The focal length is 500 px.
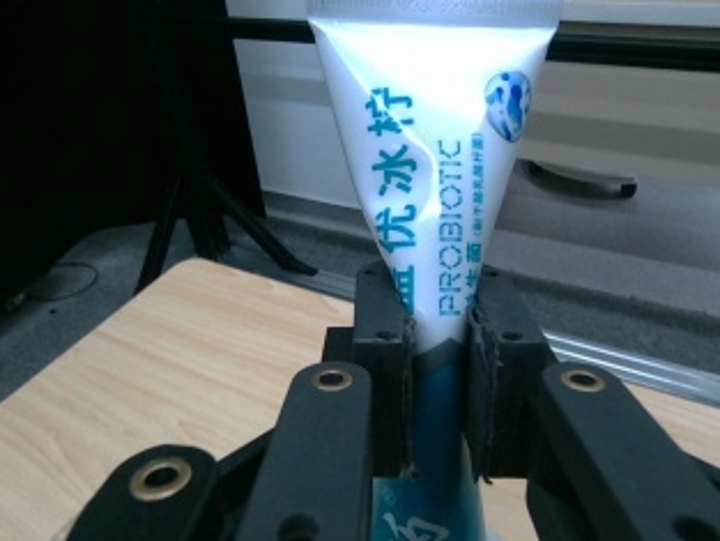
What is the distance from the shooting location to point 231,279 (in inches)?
21.85

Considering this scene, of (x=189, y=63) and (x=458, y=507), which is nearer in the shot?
(x=458, y=507)

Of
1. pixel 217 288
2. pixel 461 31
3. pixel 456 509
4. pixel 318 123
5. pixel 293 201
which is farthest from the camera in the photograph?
pixel 293 201

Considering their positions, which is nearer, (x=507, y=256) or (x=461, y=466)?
(x=461, y=466)

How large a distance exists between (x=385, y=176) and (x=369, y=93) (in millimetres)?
13

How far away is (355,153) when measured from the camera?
0.08 metres

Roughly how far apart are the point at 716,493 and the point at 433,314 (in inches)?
1.89

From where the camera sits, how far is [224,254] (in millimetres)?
1725

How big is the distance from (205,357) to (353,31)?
0.43 meters

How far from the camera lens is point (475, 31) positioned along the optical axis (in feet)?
0.25

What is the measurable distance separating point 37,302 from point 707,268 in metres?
2.00

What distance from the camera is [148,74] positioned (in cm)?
128.7

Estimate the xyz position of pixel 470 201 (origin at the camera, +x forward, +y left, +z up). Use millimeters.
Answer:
(82, -18, 11)

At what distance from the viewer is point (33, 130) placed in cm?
131.5

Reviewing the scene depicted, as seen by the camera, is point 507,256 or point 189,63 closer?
point 189,63

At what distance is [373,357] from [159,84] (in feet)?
4.62

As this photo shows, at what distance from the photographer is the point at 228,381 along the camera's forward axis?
1.451ft

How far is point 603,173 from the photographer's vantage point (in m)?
1.70

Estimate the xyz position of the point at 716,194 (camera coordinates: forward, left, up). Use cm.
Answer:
(168.0, -124.9, 26.6)

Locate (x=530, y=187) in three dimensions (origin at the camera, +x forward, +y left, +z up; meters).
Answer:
(1.816, -0.631, 0.306)

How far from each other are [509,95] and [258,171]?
5.830 ft

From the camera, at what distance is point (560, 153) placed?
127.0 centimetres

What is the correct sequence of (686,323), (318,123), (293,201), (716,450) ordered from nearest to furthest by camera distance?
(716,450)
(686,323)
(318,123)
(293,201)
